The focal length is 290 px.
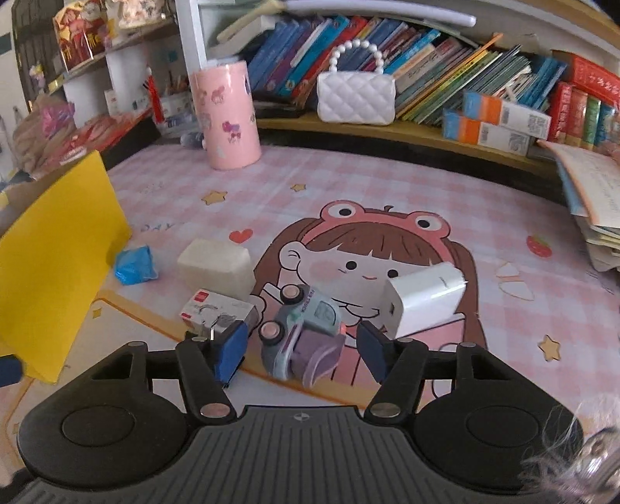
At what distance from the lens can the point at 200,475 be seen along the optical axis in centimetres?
3.5

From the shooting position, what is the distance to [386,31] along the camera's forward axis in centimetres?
34.6

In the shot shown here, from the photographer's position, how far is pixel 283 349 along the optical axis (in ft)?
0.503

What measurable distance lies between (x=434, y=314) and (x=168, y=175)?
44.6 cm

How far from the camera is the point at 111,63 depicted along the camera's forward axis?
56.1cm

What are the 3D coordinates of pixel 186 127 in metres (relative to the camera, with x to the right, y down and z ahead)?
(-0.290, -0.334, 0.647)

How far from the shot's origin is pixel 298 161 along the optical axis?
42.1cm

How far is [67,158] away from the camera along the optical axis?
0.496 m

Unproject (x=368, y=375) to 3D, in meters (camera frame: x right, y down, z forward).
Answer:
(0.044, 0.076, 0.173)

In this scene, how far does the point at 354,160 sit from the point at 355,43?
0.198 m

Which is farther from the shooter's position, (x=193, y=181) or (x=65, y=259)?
(x=193, y=181)

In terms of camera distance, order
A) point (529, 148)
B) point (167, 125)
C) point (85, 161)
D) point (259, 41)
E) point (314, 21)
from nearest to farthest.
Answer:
point (85, 161), point (529, 148), point (314, 21), point (259, 41), point (167, 125)

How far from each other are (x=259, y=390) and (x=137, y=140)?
666 mm

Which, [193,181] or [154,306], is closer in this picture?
[154,306]

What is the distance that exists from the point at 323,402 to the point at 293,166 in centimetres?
33.4

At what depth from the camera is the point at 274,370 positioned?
0.514ft

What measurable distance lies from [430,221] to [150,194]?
1.287 ft

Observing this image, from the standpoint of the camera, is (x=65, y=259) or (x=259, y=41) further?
(x=259, y=41)

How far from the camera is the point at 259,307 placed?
22.3 cm

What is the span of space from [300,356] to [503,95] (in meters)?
0.485

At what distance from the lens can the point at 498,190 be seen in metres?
0.332

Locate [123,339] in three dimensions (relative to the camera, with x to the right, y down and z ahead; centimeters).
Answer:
(-14.9, 6.9, 20.4)

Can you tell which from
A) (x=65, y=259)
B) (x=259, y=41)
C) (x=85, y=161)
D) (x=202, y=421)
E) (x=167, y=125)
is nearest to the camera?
(x=202, y=421)
